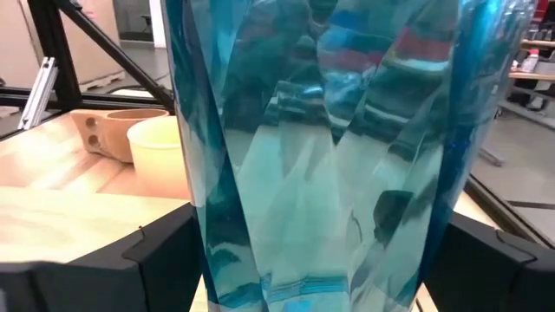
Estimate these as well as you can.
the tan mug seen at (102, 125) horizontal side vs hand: left
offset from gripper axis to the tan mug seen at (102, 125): 260 mm left; 40 mm down
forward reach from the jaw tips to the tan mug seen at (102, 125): 286 mm
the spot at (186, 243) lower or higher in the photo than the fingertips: lower
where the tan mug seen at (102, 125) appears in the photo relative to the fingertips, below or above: above
